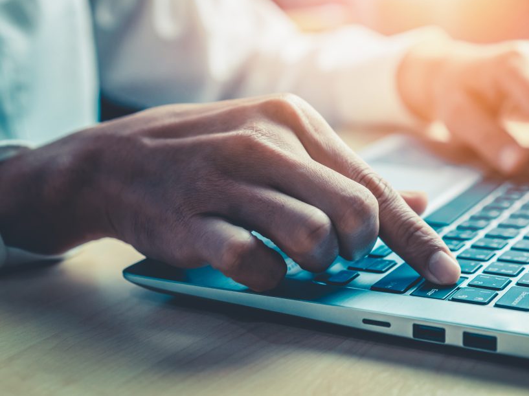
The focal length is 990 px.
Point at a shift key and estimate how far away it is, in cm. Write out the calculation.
Pixel: (397, 280)
Endpoints: (371, 289), (417, 273)
Size in pixels = sqrt((417 - 371)^2 + (289 - 273)^2) = 49 px
Real size ≈ 3.2 cm
Distance from the camera = focal length * real size / size in pixels = 990 * 3.2 / 49 = 64.7 cm
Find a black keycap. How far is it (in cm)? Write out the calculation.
Pixel: (461, 203)
Endpoints: (427, 222), (495, 182)
Size in pixels = sqrt((495 - 427)^2 + (222 - 182)^2) = 79 px
Real size ≈ 6.8 cm
Distance from the camera = focal length * real size / size in pixels = 990 * 6.8 / 79 = 85.2 cm
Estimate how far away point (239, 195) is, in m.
0.675
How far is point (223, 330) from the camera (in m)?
0.659
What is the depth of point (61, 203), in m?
0.752
